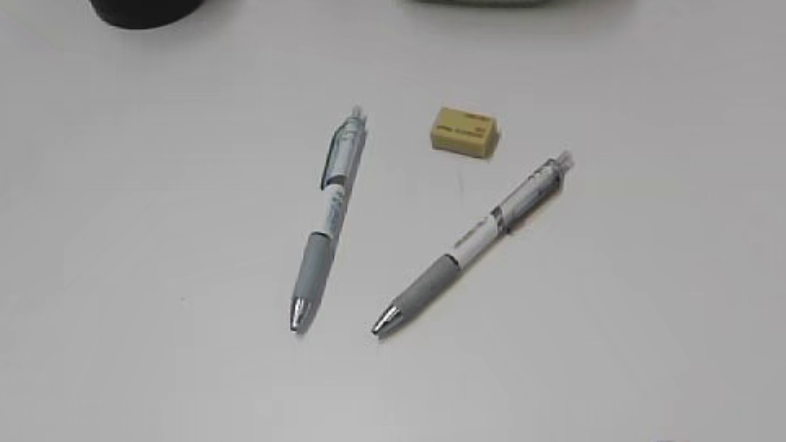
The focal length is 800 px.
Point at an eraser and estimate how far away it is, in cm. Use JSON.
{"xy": [460, 132], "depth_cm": 43.4}
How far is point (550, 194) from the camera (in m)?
0.42
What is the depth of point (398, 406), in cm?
36.3
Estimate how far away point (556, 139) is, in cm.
44.2
